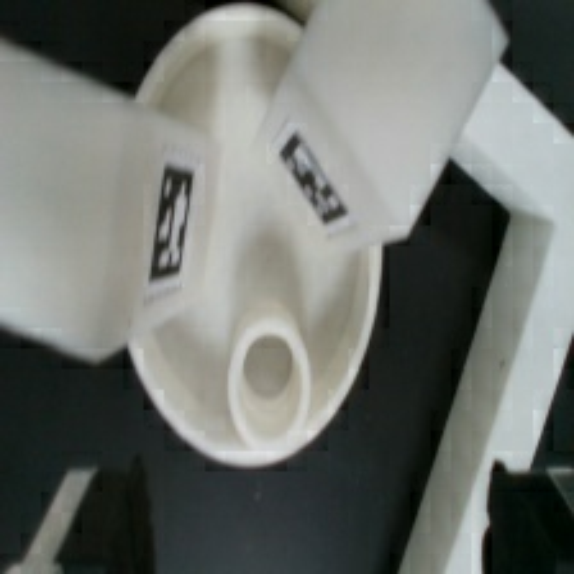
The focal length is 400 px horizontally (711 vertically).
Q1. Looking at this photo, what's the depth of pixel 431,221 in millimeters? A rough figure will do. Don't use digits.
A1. one hundred ninety millimetres

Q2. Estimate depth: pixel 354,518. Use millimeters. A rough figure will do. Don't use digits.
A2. one hundred ninety-nine millimetres

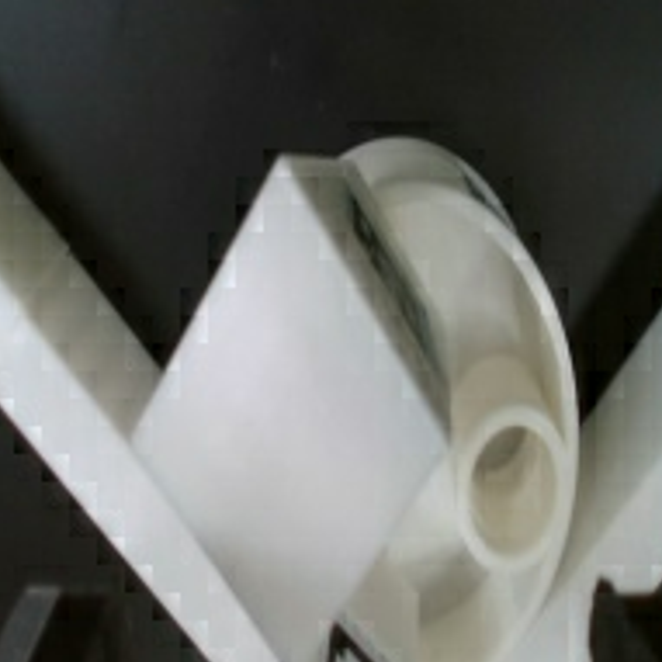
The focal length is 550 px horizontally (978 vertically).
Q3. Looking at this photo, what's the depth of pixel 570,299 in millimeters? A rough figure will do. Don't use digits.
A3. one hundred eighty millimetres

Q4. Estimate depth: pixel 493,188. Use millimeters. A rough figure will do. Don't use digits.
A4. one hundred seventy-two millimetres

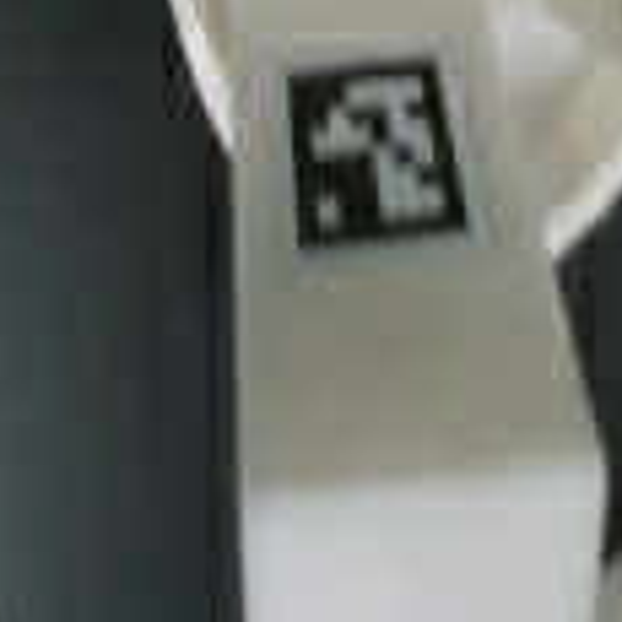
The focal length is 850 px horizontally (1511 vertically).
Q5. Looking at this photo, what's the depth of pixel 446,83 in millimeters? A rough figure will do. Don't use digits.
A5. one hundred twelve millimetres

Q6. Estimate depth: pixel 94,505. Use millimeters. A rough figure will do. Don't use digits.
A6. one hundred ninety-one millimetres

